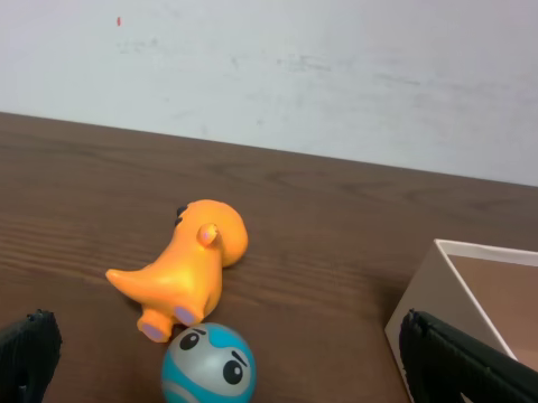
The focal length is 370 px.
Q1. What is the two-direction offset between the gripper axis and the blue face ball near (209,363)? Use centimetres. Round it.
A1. 1 cm to the left, 10 cm down

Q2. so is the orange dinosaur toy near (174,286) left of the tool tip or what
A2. yes

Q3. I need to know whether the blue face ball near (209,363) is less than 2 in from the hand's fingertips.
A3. no

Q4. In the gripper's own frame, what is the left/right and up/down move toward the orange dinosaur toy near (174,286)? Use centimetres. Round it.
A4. 4 cm to the left, 9 cm down

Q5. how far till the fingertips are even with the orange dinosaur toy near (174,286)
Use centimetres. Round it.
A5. approximately 13 cm

